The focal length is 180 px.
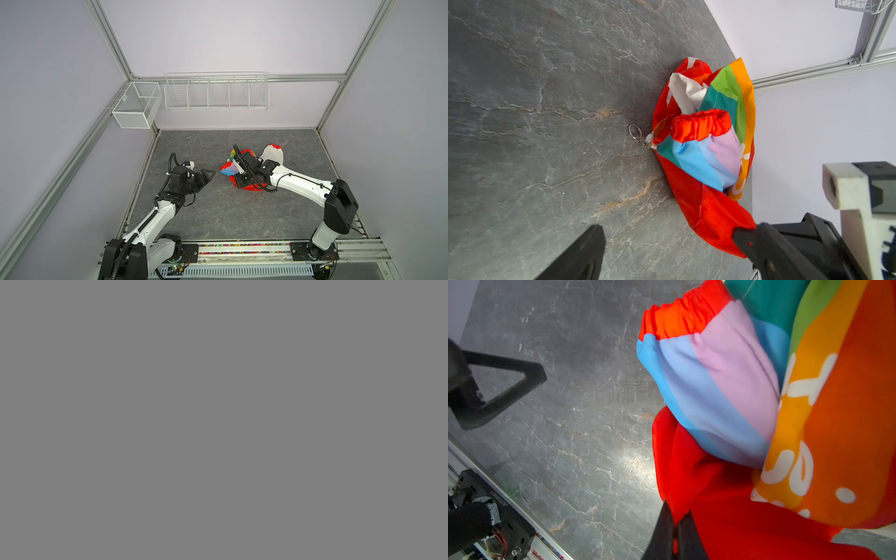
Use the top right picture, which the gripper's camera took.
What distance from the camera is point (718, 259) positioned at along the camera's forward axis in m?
0.441

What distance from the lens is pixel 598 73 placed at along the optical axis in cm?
20.8

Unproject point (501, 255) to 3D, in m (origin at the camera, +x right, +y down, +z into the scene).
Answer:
(-0.126, 0.080, 0.142)

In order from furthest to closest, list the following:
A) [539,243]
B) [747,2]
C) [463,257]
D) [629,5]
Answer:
[747,2] > [629,5] > [539,243] > [463,257]

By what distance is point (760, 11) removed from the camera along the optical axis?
0.502 metres

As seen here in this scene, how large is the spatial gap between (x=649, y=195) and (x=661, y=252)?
87mm

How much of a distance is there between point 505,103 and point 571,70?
0.063m

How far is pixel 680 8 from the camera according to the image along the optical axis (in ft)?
1.170

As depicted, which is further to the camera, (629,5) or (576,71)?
(629,5)

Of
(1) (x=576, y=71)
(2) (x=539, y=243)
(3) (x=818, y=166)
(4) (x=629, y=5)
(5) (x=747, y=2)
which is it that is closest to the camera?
(2) (x=539, y=243)

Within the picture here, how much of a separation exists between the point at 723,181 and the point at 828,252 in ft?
0.343

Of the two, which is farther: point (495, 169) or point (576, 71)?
point (576, 71)

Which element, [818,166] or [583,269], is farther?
[818,166]

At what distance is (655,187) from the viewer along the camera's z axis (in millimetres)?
276

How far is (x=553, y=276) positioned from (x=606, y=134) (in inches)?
6.34

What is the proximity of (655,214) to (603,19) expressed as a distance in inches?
9.94

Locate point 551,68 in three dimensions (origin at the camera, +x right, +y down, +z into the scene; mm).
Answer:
(-113, -63, 170)

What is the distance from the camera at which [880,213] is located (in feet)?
0.444

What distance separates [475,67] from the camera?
13.2 centimetres

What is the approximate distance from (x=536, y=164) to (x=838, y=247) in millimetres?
281

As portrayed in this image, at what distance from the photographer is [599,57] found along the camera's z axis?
0.210m

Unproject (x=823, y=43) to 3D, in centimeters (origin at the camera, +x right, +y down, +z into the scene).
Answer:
(51.7, -30.8, 59.2)

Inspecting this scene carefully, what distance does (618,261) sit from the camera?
0.221m
